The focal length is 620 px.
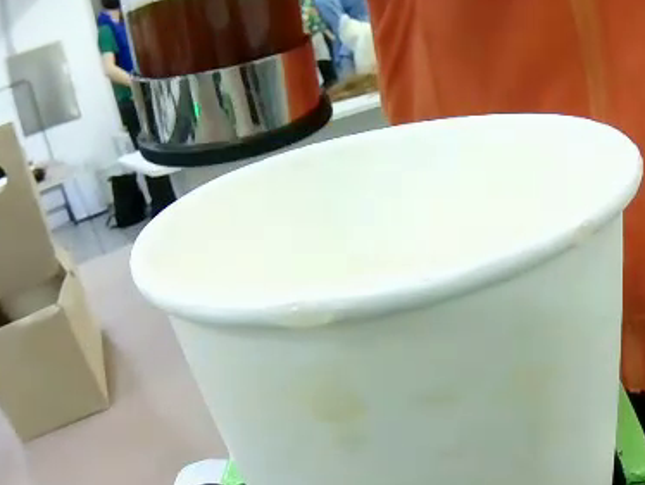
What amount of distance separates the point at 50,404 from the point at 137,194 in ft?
15.21

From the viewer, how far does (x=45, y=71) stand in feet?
18.82

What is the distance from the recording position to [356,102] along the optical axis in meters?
1.75

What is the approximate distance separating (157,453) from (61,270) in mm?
209

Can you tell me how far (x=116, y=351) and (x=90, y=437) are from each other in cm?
14.2

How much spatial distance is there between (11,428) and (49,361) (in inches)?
3.62

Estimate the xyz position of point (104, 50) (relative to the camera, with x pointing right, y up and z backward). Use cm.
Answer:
(-154.4, 131.4, -407.0)

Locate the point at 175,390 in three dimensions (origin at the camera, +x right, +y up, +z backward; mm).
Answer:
(-112, -110, -455)

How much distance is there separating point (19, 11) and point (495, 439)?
6694mm

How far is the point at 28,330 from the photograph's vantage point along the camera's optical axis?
41.8 cm

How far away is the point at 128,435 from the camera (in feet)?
1.35

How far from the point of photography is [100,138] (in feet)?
20.03

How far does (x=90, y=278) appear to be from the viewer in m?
0.79

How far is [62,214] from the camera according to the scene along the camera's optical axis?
5.71 m

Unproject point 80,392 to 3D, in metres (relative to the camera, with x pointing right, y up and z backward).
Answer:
(-0.185, -0.112, -0.443)

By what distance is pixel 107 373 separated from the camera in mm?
513

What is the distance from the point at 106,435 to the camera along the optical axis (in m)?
0.42
